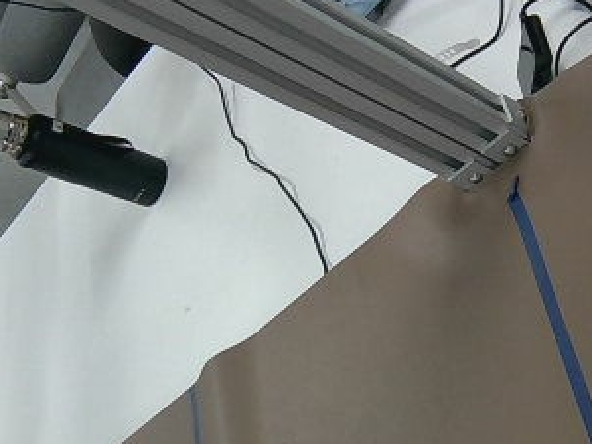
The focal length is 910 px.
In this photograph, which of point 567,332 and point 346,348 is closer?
point 567,332

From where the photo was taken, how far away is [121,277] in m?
1.312

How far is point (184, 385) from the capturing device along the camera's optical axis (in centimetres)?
109.2

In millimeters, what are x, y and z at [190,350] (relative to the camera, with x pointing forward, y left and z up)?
(1107, 125, -154)

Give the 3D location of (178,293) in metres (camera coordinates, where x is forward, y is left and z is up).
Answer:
(1.168, 0.146, -0.090)

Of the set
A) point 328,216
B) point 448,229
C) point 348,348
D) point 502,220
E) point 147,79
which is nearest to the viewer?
point 502,220

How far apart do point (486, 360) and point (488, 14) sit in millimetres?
382

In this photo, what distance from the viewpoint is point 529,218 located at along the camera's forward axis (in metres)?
0.587

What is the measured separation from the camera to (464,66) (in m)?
0.847

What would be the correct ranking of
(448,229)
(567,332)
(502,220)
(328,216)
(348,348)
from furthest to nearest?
1. (328,216)
2. (348,348)
3. (448,229)
4. (502,220)
5. (567,332)

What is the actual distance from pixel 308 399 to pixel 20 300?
98.6 cm

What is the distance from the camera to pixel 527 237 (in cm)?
58.3

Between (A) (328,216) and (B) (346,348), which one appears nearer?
(B) (346,348)

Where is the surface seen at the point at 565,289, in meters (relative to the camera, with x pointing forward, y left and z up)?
(0.547, -0.166, -0.041)

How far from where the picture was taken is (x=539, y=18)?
708 millimetres

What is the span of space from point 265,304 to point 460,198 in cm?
40.5

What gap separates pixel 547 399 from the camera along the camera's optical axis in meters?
0.534

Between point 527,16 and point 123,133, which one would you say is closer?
point 527,16

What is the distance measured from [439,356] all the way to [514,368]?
69 millimetres

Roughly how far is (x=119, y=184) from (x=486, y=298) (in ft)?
2.476

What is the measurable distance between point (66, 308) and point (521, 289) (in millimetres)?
991

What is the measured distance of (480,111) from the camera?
1.885ft

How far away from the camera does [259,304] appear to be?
1012 mm
